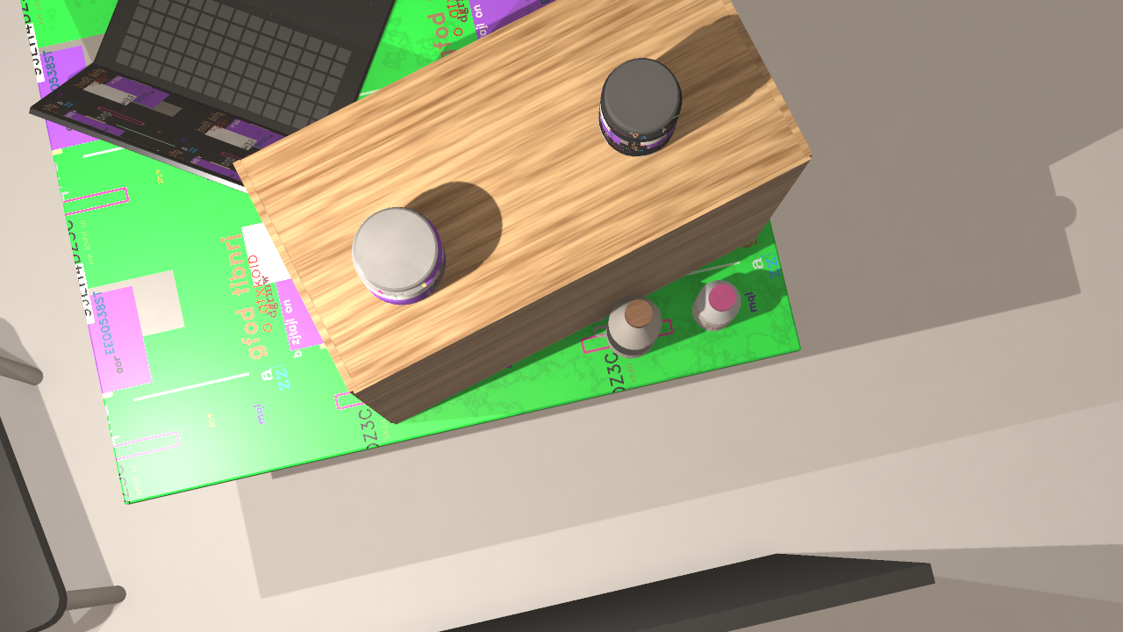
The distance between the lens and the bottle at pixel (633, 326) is 2.3m.
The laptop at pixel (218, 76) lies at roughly 2.6m from the camera.
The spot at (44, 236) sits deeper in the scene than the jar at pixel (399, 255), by 1.6m.
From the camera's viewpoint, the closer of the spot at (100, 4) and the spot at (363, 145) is the spot at (363, 145).
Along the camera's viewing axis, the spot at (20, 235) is 3.5m out.
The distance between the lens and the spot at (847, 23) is 3.5m.
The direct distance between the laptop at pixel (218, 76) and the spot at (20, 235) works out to 1.1m.
